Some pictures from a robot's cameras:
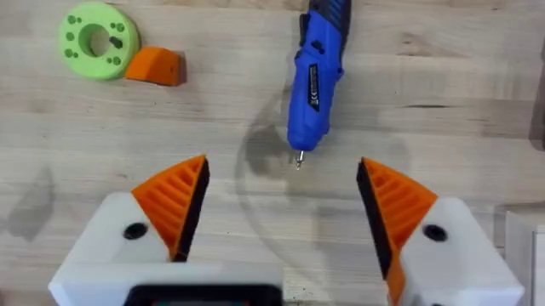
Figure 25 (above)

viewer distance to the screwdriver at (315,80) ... 33.4 cm
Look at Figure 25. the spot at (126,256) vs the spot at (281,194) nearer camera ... The spot at (126,256)
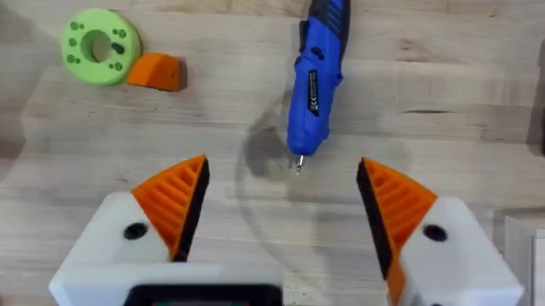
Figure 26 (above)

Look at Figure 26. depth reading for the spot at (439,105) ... 37.6 cm
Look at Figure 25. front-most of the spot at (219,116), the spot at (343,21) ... The spot at (343,21)
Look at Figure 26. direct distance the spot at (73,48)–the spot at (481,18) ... 47.8 cm
